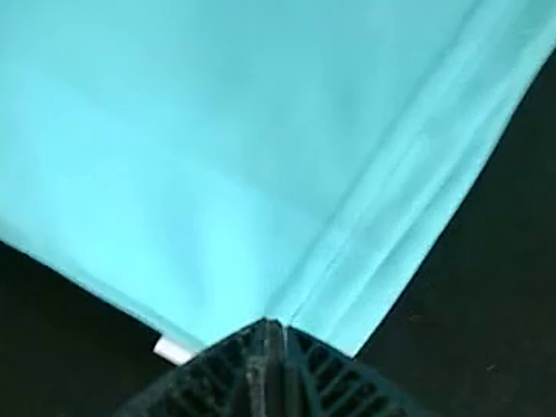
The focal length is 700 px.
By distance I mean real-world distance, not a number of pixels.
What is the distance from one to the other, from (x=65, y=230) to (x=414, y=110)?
0.336 ft

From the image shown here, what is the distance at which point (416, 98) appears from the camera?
7.84 inches

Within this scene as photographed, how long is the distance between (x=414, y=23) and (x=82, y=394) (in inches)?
5.79

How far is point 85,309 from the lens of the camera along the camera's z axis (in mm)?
213

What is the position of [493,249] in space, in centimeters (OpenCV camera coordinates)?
(6.5, 1.2, 20.9)

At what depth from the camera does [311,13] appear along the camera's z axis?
0.197 meters

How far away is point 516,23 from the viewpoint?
0.649ft

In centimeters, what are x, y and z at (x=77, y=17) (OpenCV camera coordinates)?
(-5.4, -5.1, 19.4)

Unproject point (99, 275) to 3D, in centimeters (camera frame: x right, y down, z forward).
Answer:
(-4.9, 1.8, 19.4)

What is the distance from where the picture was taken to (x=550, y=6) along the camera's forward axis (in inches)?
7.75

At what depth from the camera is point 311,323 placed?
0.198 metres

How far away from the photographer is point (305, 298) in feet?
0.647

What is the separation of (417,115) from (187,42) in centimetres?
6.7

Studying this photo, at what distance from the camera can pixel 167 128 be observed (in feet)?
0.643

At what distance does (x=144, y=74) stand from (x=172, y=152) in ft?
0.073

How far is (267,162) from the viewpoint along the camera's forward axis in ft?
0.647

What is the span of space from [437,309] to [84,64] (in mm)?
124

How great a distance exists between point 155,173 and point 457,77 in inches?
3.52
